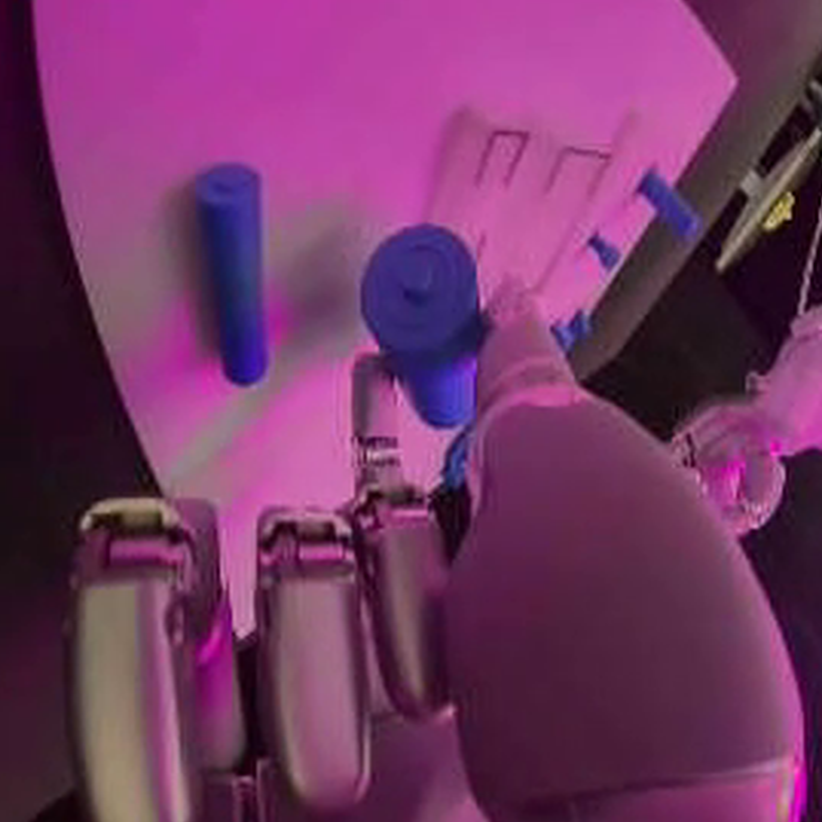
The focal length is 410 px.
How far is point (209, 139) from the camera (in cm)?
6.7
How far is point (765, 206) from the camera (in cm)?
120.7
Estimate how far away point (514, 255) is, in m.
0.170
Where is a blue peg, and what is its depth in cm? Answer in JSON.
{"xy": [230, 270], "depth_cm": 7.7}
